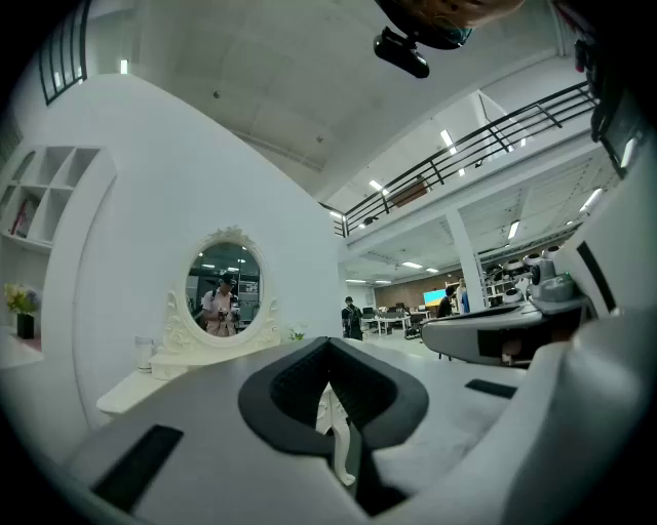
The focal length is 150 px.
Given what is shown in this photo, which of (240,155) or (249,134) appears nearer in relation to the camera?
(240,155)

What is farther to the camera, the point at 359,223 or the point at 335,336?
the point at 359,223

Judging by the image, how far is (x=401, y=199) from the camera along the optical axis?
121.24 inches

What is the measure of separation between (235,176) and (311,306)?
1.154 m

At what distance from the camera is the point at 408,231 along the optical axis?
281.5 centimetres

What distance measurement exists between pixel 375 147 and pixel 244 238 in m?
4.831

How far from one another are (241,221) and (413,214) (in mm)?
2855

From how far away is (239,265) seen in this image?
899 mm

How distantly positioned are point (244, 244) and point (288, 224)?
41.4cm

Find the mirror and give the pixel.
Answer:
(224, 289)

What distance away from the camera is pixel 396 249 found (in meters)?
4.034

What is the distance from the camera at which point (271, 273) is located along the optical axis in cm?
100.0

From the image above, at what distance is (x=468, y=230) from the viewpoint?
2.356 meters

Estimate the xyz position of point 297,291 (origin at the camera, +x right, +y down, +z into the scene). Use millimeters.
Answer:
(-213, 217, 1087)

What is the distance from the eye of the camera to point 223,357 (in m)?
0.661

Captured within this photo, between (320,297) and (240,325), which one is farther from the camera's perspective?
(320,297)

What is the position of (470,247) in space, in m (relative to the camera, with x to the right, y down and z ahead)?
(2.091, -0.204, 1.771)

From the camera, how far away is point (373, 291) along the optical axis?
5.911 metres
